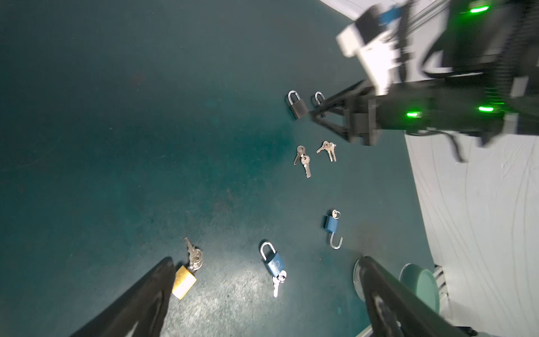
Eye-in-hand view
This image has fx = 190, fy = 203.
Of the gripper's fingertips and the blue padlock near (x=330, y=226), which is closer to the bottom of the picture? The gripper's fingertips
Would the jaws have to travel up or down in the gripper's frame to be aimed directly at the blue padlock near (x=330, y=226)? Down
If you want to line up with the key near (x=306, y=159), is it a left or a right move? Right
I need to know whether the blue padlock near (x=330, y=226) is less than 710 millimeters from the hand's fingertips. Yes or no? Yes
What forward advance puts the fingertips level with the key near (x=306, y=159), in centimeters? 26.4 centimeters
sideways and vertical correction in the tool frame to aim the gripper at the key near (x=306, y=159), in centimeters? 8.1 centimeters right and 7.2 centimeters down
